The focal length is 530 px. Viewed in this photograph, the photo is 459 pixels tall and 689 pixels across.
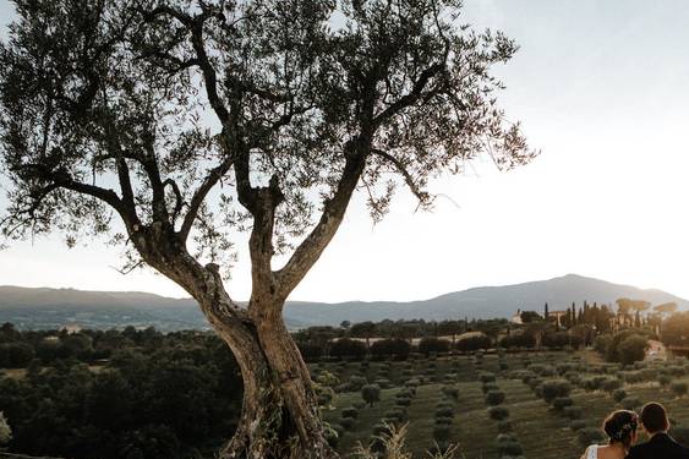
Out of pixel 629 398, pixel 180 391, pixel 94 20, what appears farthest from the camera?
pixel 180 391

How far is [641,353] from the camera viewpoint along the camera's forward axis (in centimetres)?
7312

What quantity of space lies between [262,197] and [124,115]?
2.53 meters

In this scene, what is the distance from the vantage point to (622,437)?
7.21 m

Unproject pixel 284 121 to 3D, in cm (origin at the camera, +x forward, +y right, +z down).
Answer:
(911, -99, -187)

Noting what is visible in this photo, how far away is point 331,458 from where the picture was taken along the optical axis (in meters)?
8.85

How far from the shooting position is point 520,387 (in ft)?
209

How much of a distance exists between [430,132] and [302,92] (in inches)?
102

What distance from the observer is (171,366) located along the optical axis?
67.4 metres

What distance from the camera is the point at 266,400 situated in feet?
29.5

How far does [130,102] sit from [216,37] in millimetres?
1902

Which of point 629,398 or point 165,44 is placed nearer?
point 165,44

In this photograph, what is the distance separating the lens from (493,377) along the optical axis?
73.5 meters

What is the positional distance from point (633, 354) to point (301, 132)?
3071 inches

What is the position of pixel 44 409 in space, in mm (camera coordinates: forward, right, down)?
(66226, -34081, 20299)

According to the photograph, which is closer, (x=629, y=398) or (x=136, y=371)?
(x=629, y=398)

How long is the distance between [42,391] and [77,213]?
7076 centimetres

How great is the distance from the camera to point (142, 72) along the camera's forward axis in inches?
391

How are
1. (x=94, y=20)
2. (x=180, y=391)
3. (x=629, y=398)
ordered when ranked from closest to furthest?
(x=94, y=20), (x=629, y=398), (x=180, y=391)

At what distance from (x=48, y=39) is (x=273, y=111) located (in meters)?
3.59

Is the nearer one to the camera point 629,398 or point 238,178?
point 238,178

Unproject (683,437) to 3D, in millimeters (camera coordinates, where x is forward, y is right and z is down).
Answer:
(34740, 22588, 13724)

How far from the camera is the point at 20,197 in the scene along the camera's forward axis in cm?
975
